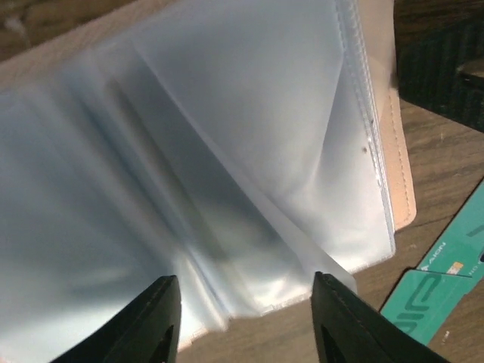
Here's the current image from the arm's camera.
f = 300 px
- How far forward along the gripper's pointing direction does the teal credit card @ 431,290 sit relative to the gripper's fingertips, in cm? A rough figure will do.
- That'd be 4 cm.
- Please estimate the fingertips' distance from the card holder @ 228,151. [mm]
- It measures 46 mm.
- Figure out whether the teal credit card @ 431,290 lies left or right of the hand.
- Right, that's it.
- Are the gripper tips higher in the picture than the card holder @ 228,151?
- No.
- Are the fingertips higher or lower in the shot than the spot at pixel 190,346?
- The fingertips are higher in the shot.
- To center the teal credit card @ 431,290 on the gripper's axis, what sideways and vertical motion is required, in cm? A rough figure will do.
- It's 10 cm right and 4 cm down.
